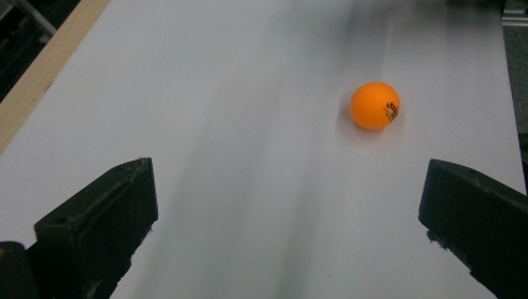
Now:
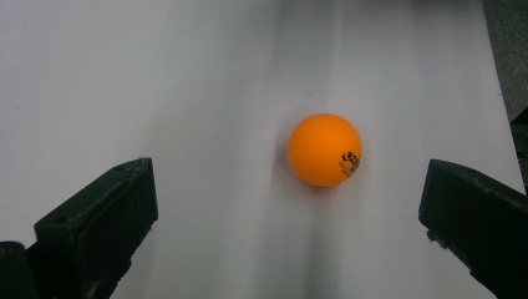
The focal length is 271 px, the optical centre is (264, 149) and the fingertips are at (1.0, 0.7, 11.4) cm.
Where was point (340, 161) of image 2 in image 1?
[385, 107]
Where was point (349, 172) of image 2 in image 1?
[390, 117]
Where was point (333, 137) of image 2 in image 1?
[380, 93]
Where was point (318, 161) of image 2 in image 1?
[369, 107]
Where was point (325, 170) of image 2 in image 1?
[374, 113]
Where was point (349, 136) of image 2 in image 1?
[391, 93]
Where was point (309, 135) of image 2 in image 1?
[365, 92]
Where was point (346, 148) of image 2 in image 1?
[389, 100]
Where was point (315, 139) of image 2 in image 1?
[369, 94]
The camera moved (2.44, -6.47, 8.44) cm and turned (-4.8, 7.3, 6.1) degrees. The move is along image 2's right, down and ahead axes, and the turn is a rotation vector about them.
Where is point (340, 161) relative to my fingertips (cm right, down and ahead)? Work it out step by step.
Same point in image 1: (385, 107)
Lens distortion: small
With the camera's turn undone = (385, 107) rotated by (4.8, -7.3, -6.1) degrees = (341, 75)
Parallax in y = 75 - 161 = -86 px
Pixels from centre = 75 - 149 = -74 px
Depth = (focal length × move down - pixels from centre × move ahead) / parallax = (271 × (-6.47) - (-74) × 8.44) / (-86) = (-1753.37 - (-624.56)) / (-86) = -1128.81 / (-86) = 13.1 cm
Right of the camera = (x - centre x) × depth / focal length = (340 - 264) × 13.1 / 271 = 3.7 cm
Down from the camera = (y - centre y) × depth / focal length = (161 - 149) × 13.1 / 271 = 0.6 cm
Offset = (right, down, depth) - fingertips = (3.7, 0.6, 13.1) - (1.0, 0.7, 11.4) = (2.7, -0.1, 1.7) cm
Would the fingertips close on that exact spot? no
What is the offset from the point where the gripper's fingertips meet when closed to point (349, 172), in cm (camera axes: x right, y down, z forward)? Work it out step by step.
Same point in image 1: (390, 117)
Lens distortion: small
With the camera's turn undone = (390, 117) rotated by (4.8, -7.3, -6.1) degrees = (347, 85)
Parallax in y = 85 - 172 = -87 px
Pixels from centre = 85 - 149 = -64 px
Depth = (focal length × move down - pixels from centre × move ahead) / parallax = (271 × (-6.47) - (-64) × 8.44) / (-87) = (-1753.37 - (-540.16)) / (-87) = -1213.21 / (-87) = 13.9 cm
Right of the camera = (x - centre x) × depth / focal length = (349 - 264) × 13.9 / 271 = 4.4 cm
Down from the camera = (y - centre y) × depth / focal length = (172 - 149) × 13.9 / 271 = 1.2 cm
Offset = (right, down, depth) - fingertips = (4.4, 1.2, 13.9) - (1.0, 0.7, 11.4) = (3.4, 0.5, 2.5) cm
Would the fingertips close on that exact spot? no
